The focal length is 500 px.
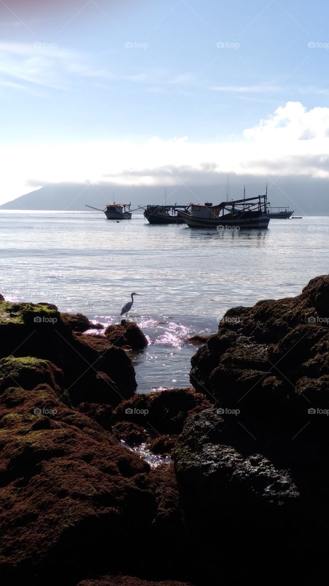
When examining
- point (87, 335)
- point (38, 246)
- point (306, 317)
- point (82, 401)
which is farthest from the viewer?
point (38, 246)

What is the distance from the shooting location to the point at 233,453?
4.51 meters

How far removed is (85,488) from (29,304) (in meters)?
5.20

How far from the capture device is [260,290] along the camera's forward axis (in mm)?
22109

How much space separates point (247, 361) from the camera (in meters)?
5.37

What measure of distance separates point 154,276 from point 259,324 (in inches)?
791

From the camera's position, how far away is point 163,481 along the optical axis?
4.71m

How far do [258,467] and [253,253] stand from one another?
41318 mm

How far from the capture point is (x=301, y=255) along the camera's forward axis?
140 ft

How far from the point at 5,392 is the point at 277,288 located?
61.1ft

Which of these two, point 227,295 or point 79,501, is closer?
point 79,501

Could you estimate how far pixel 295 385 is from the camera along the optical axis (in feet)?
15.3

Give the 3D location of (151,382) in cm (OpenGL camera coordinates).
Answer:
(-27, -175, -984)

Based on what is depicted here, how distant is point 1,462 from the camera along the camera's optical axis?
4.29 meters

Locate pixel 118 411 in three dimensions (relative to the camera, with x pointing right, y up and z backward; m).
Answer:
(-0.72, -1.82, -7.71)

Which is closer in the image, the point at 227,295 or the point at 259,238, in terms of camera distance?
the point at 227,295

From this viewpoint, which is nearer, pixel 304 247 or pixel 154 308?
pixel 154 308

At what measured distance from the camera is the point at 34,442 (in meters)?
4.38

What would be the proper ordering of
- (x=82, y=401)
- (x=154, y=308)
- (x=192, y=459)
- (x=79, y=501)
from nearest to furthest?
(x=79, y=501) < (x=192, y=459) < (x=82, y=401) < (x=154, y=308)

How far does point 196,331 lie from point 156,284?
9658 millimetres

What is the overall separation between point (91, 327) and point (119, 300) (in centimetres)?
542

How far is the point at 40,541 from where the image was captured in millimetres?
3408

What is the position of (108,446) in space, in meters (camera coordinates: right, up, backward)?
(-0.54, -1.49, -4.85)
